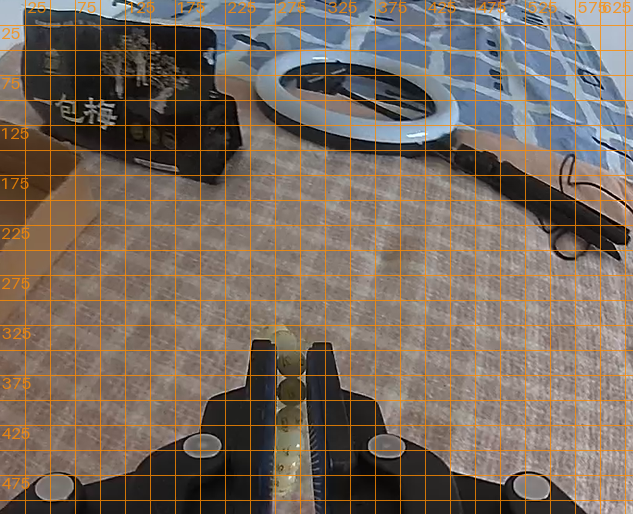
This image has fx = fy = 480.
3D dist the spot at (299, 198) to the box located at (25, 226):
236 mm.
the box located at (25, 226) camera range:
283 mm.
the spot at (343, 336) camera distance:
333 mm.
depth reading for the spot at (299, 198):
426 mm.
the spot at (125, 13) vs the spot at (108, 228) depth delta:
411 mm.
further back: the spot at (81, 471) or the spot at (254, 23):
The spot at (254, 23).
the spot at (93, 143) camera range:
429 mm.
